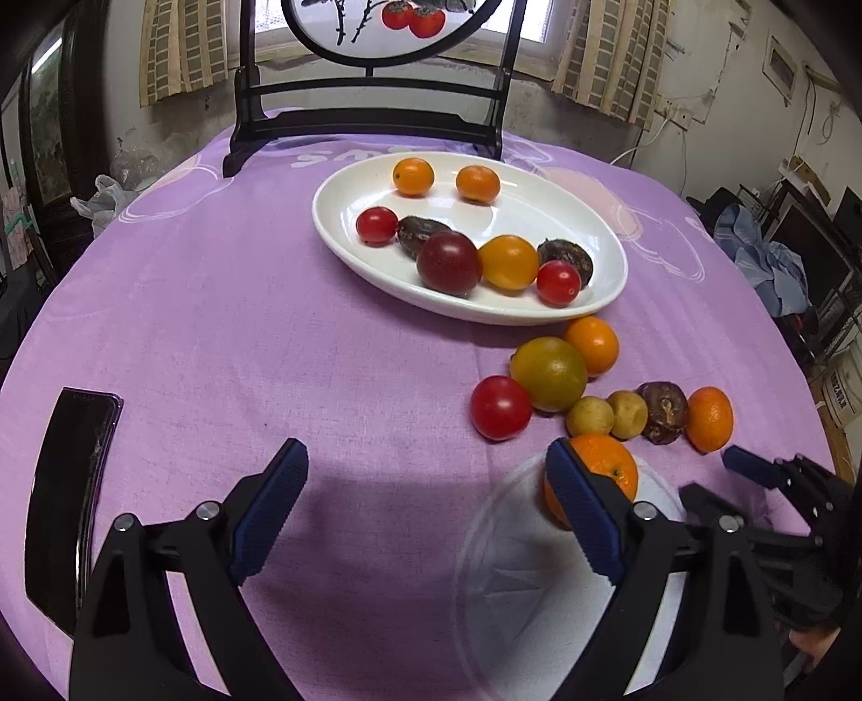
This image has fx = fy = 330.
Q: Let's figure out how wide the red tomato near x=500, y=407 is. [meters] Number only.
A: 0.030
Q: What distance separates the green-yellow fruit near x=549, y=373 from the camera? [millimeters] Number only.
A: 151
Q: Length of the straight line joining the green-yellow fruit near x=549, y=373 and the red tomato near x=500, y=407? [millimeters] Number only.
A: 30
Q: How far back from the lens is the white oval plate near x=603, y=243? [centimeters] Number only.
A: 25.3
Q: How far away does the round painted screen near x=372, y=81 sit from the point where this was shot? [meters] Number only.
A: 0.305
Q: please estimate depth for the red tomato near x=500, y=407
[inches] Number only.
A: 5.6
